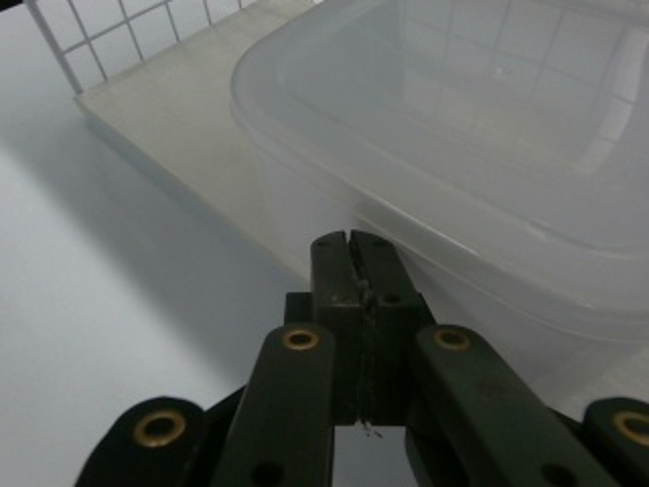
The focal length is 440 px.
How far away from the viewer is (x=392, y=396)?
0.079m

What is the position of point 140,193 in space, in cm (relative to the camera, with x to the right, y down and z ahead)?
(-8.6, -2.3, 20.3)

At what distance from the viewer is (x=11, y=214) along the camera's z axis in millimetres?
200

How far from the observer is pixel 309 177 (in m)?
0.108

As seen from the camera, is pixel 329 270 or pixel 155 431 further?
pixel 329 270

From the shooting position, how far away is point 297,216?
0.151 meters

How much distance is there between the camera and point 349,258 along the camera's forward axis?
0.094m

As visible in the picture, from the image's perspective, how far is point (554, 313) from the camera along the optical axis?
7.9cm

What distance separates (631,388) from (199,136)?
0.185m

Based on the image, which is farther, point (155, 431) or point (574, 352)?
point (574, 352)

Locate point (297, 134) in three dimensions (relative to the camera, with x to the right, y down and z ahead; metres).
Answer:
(-0.007, -0.026, 0.106)

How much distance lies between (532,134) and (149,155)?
0.512 ft

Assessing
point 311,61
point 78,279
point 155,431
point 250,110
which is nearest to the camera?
point 155,431

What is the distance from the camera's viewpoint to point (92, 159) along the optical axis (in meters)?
0.219

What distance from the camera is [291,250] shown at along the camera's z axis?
0.535 feet

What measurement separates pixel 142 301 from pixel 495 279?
13.5cm

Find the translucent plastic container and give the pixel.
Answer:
[510, 183]
